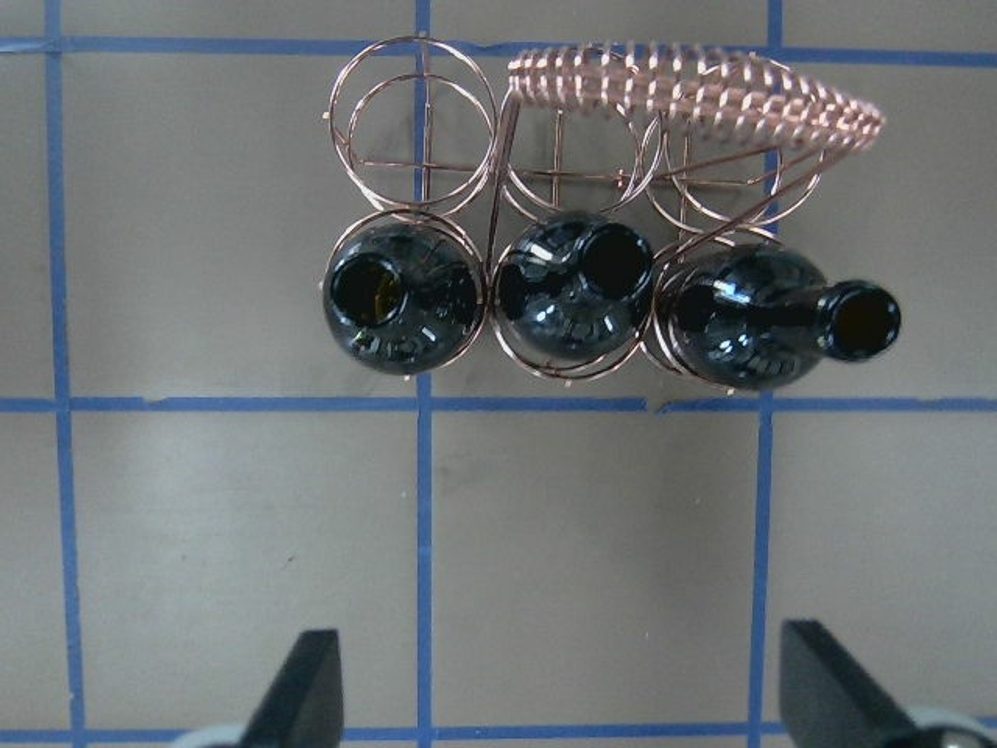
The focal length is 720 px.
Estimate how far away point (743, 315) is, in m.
0.32
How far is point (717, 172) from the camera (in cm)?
48.8
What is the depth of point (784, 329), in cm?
28.5
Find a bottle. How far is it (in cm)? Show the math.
Location: (750, 315)
Edges: (756, 245), (795, 379)
Span in the image = sqrt((795 - 756)^2 + (379 - 245)^2) = 140 px
Physical span: about 6.5 cm
Distance = focal length * physical span / span in the image = 720 * 6.5 / 140 = 33.4 cm
